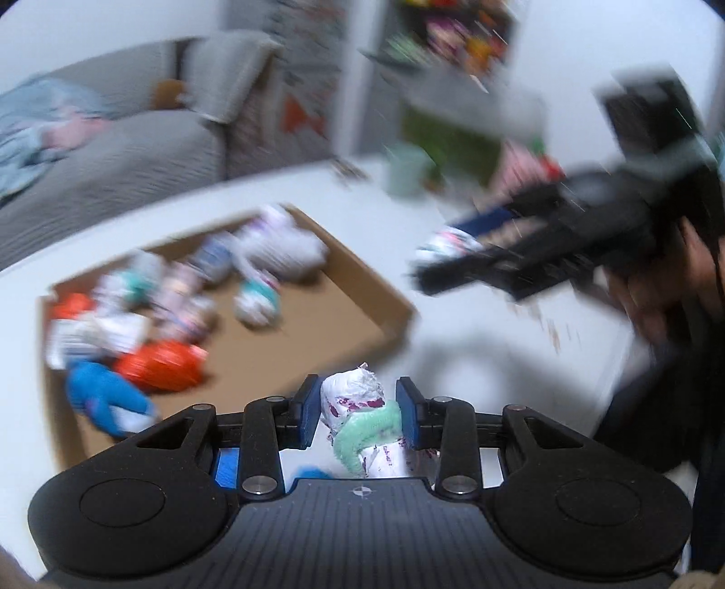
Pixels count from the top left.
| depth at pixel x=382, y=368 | 307 mm |
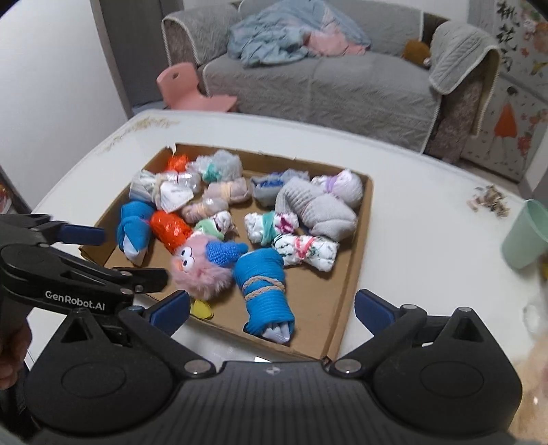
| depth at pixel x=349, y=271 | 229 mm |
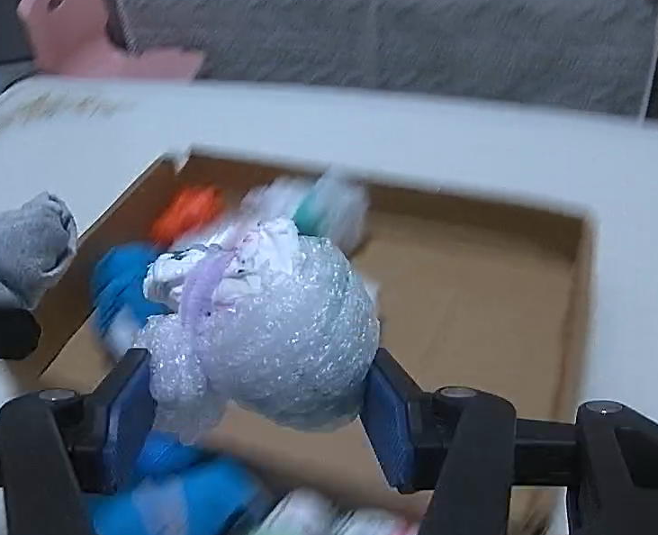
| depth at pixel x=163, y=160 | 488 mm |
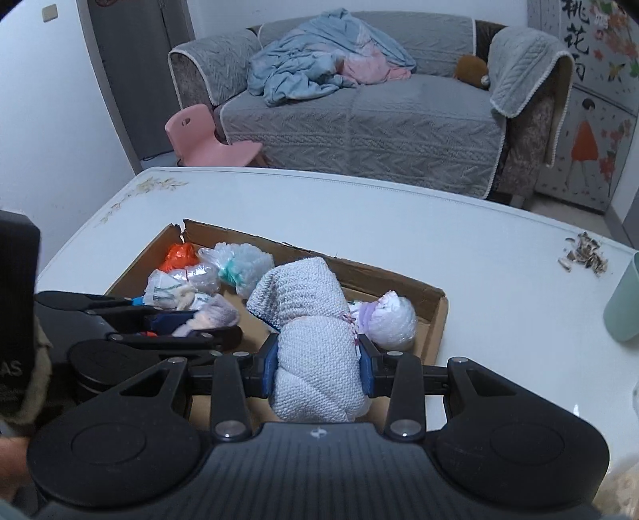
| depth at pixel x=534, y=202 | 1001 mm |
